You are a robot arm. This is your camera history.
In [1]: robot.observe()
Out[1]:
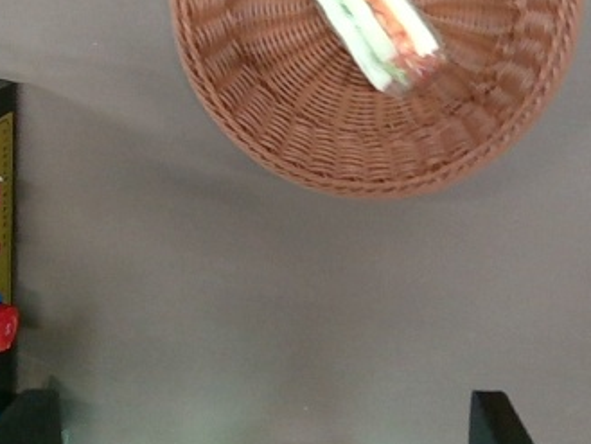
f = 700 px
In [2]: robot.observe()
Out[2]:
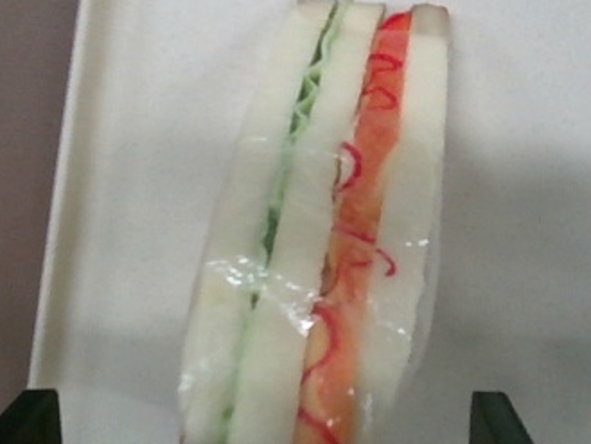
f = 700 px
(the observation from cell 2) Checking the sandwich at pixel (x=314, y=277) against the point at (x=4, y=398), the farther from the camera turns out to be the point at (x=4, y=398).
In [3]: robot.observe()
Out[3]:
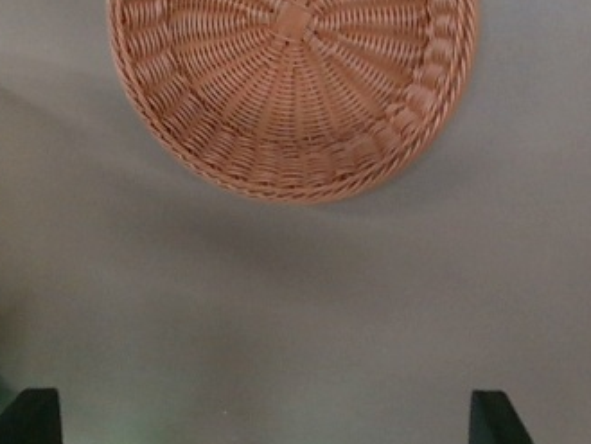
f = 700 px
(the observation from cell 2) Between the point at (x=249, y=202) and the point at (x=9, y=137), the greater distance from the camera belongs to the point at (x=9, y=137).
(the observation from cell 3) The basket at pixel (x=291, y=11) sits 57.1cm from the camera.
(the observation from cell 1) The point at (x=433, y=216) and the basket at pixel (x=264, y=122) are 17.3cm apart.
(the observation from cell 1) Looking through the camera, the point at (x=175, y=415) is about 72.9cm away.
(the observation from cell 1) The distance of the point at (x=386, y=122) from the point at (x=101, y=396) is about 40.9cm.
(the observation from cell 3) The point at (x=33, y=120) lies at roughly 65.5cm from the camera.
